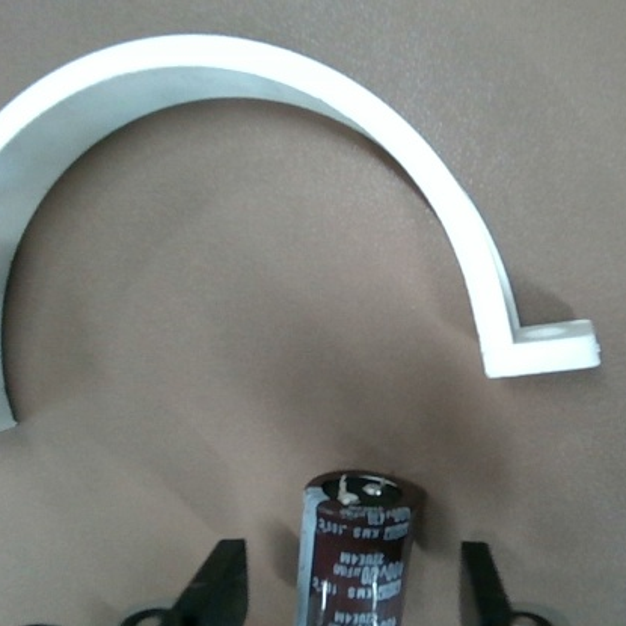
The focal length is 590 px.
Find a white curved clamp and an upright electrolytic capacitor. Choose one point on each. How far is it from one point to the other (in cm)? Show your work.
White curved clamp: pixel (204, 92), depth ≈ 15.3 cm
Upright electrolytic capacitor: pixel (359, 569), depth ≈ 14.3 cm
Gap in the image plane ≈ 12.9 cm
Depth gap = 15.3 - 14.3 = 1.0 cm
Total distance = sqrt(gap in the image plane^2 + depth gap^2) = sqrt(12.9^2 + 1.0^2) = 12.9 cm
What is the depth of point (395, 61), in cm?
15.0
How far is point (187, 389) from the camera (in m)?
0.174
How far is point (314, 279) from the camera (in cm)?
16.3
